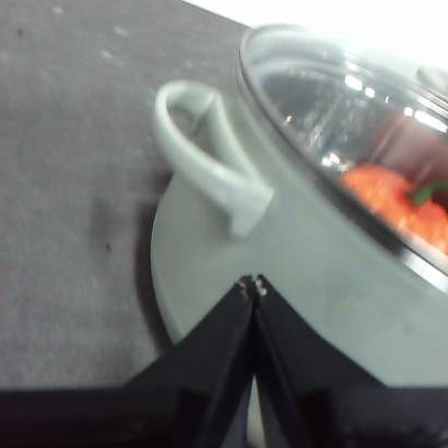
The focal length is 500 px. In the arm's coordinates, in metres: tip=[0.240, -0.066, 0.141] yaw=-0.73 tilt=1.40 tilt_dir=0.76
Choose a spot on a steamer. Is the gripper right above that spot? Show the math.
Steamer: at (312, 277)
Spot straight below the gripper: below the image
Offset right in the image: about 0.033 m
Offset up in the image: about 0.041 m
Image right, in the arm's axes = (cos(yaw), sin(yaw)) = (cos(-0.73), sin(-0.73)) = (0.745, -0.667)
Image up, in the arm's axes = (-sin(yaw), cos(yaw)) = (0.667, 0.745)
Move = offset right * image right + offset up * image up = 0.033 * (0.745, -0.667) + 0.041 * (0.667, 0.745) = (0.052, 0.009) m
Goal = tip + move = (0.240, -0.066) + (0.052, 0.009) = (0.292, -0.057) m
Length of the move = sqrt(0.052^2 + 0.009^2) = 0.053 m
Lined up (within 0.02 m)? 0.053 >= 0.02, so no
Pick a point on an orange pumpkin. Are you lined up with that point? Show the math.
Orange pumpkin: at (397, 200)
Spot straight below the gripper: below the image
Offset right in the image: about 0.105 m
Offset up in the image: about 0.149 m
Image right, in the arm's axes = (cos(yaw), sin(yaw)) = (cos(-0.73), sin(-0.73)) = (0.745, -0.667)
Image up, in the arm's axes = (-sin(yaw), cos(yaw)) = (0.667, 0.745)
Move = offset right * image right + offset up * image up = 0.105 * (0.745, -0.667) + 0.149 * (0.667, 0.745) = (0.178, 0.041) m
Goal = tip + move = (0.240, -0.066) + (0.178, 0.041) = (0.418, -0.025) m
Length of the move = sqrt(0.178^2 + 0.041^2) = 0.183 m
Lined up (within 0.02 m)? 0.183 >= 0.02, so no
